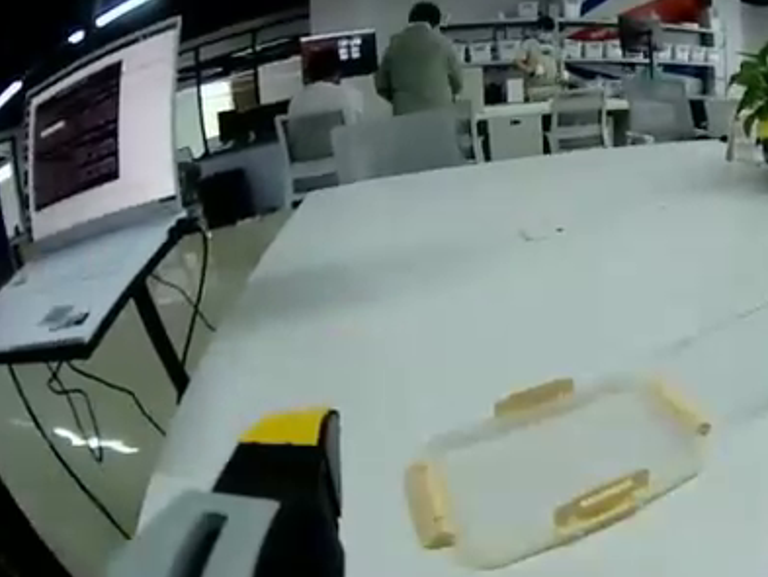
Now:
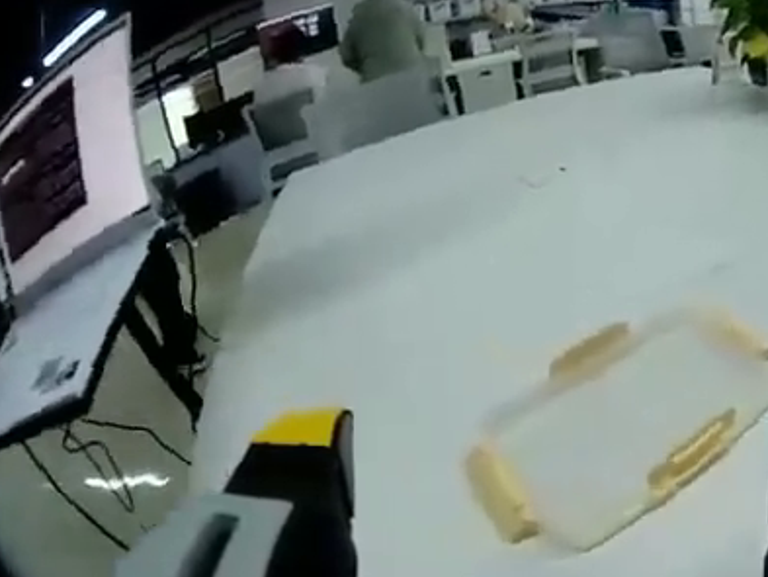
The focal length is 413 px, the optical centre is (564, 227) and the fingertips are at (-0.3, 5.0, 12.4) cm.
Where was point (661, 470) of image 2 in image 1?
[568, 510]
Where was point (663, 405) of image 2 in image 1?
[591, 458]
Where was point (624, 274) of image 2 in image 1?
[591, 336]
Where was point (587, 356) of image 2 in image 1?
[530, 403]
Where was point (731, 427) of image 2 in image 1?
[644, 487]
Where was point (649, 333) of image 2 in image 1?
[599, 392]
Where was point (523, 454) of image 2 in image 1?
[456, 475]
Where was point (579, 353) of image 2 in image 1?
[522, 399]
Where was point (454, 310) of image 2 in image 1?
[431, 343]
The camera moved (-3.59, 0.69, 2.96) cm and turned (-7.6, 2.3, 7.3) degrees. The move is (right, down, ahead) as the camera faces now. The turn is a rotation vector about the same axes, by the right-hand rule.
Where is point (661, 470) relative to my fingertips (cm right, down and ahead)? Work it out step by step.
Same point in image 1: (568, 510)
Lens distortion: too large to triangulate
Depth: about 17.3 cm
Right of the camera: about 4.7 cm
Down from the camera: about 11.9 cm
Offset = (right, down, depth) - fingertips = (4.7, 11.9, 17.3) - (-0.3, 5.0, 12.4) = (5.0, 6.9, 4.9) cm
Between the fingers? no
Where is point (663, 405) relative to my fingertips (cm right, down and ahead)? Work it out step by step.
Same point in image 1: (591, 458)
Lens distortion: large, but it has little effect on this depth
Corrected for the turn = (591, 458) rotated by (7.6, -2.3, -7.3) degrees = (597, 386)
Shift in x = 597 - 663 = -66 px
Pixels from centre = 597 - 564 = 33 px
Depth = (focal length * move right - pixels from centre * move ahead) / shift = (413 * (-3.59) - 33 * 2.96) / (-66) = (-1482.67 - 97.68) / (-66) = -1580.35 / (-66) = 23.9 cm
Right of the camera: about 6.2 cm
Down from the camera: about 11.3 cm
Offset = (right, down, depth) - fingertips = (6.2, 11.3, 23.9) - (-0.3, 5.0, 12.4) = (6.5, 6.3, 11.5) cm
Between the fingers? no
